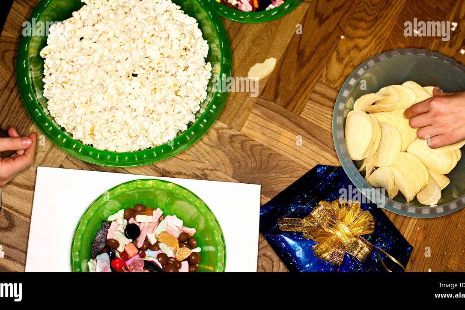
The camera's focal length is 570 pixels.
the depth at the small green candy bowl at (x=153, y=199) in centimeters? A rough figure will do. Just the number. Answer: 76
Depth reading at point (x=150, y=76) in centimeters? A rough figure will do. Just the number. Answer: 74
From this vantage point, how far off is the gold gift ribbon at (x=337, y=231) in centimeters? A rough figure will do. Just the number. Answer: 77
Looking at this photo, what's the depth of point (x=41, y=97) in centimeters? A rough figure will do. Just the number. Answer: 75
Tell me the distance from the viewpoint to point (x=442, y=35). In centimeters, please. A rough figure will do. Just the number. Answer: 82
